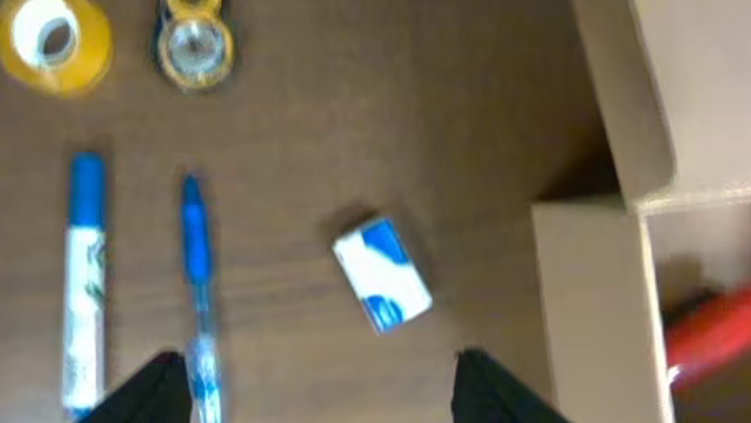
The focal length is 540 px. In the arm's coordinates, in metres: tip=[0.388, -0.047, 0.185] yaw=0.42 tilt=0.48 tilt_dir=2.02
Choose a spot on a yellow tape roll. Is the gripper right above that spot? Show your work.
Yellow tape roll: at (53, 45)
Spot straight below the gripper: (330, 258)
Error right in the picture ≈ -0.152 m
Error up in the picture ≈ 0.115 m
Picture right, in the arm's axes = (cos(yaw), sin(yaw)) = (cos(0.42), sin(0.42)) = (0.913, 0.408)
Picture up, in the arm's axes = (-sin(yaw), cos(yaw)) = (-0.408, 0.913)
Move = error right × picture right + error up × picture up = -0.152 × (0.913, 0.408) + 0.115 × (-0.408, 0.913) = (-0.186, 0.043) m
Target = tip + move = (0.388, -0.047) + (-0.186, 0.043) = (0.202, -0.004) m
Distance to move = √((-0.186)² + 0.043²) = 0.191 m
Lined up (within 0.02 m)? 0.191 ≥ 0.02, so no
